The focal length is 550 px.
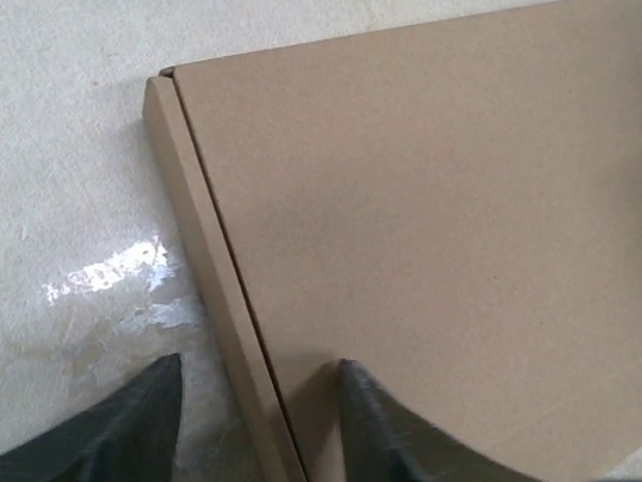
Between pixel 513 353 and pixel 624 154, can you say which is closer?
pixel 513 353

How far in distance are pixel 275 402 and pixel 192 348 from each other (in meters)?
0.04

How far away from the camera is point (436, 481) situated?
68 millimetres

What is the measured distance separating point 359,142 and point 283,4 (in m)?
0.07

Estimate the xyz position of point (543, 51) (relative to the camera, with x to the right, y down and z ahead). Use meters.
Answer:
(0.077, -0.065, 0.197)

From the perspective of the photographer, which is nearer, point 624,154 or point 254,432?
point 254,432

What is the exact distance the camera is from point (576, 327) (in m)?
0.19

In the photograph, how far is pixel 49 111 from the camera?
15.8 cm

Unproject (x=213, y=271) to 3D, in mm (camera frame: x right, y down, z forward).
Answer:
(-28, 8, 142)

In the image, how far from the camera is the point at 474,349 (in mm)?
168

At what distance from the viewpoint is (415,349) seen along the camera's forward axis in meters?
0.16

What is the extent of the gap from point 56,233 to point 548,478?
0.555 feet

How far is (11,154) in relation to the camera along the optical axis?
152 millimetres

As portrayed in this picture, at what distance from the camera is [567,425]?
0.585ft

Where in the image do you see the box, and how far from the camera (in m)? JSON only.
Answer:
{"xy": [435, 220], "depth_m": 0.168}

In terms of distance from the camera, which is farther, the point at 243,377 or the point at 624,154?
the point at 624,154

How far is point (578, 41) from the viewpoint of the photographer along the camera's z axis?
8.09 inches

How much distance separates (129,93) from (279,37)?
56mm
